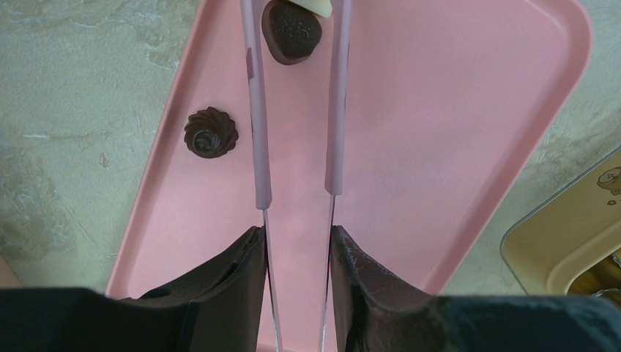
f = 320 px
Operator: Judging by the image, how wide do you think the chocolate at pixel (212, 135) is?
Robot: 29 millimetres
Operator: What's nearer the camera in this picture, the chocolate at pixel (212, 135) or the pink tray?
Robot: The chocolate
Operator: Next, the distance between the chocolate at pixel (212, 135) and the pink tray at pixel (466, 66).
Robot: 160 millimetres
